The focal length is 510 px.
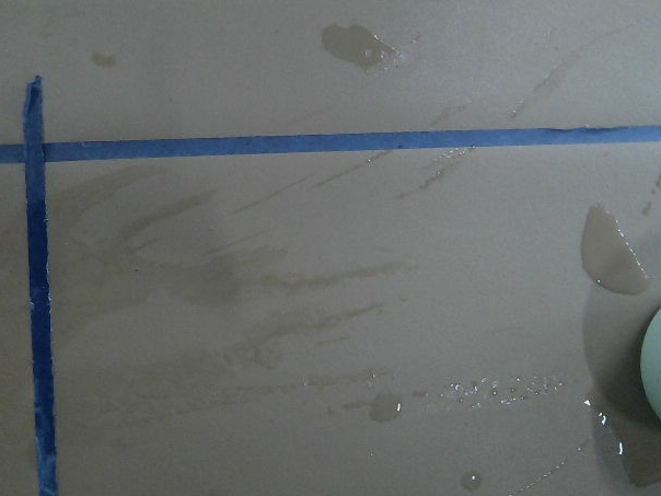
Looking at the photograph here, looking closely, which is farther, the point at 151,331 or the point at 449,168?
the point at 449,168

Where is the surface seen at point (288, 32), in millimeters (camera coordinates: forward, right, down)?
(289, -24, -123)

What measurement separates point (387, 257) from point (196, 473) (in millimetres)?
158

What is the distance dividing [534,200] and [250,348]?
0.616 feet

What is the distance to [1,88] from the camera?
0.267m

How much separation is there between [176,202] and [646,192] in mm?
281

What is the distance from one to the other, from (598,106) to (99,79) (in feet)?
0.958

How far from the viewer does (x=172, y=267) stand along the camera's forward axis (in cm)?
27.6

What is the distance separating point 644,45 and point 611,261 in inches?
5.41

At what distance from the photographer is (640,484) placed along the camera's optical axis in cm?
30.8

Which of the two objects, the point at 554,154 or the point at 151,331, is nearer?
the point at 151,331

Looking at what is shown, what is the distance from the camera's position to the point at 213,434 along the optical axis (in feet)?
0.903

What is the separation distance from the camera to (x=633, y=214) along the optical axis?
1.030 feet

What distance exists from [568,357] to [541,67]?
0.574 ft

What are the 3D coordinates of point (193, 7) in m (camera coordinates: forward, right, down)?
(0.283, -0.077, -0.134)

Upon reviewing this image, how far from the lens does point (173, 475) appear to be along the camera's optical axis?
0.272 m

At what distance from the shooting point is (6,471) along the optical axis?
260 mm

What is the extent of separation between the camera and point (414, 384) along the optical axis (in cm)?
29.1

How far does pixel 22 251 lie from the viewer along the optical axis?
0.266m

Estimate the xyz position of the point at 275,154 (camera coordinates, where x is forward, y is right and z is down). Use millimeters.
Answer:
(286, -31, -52)
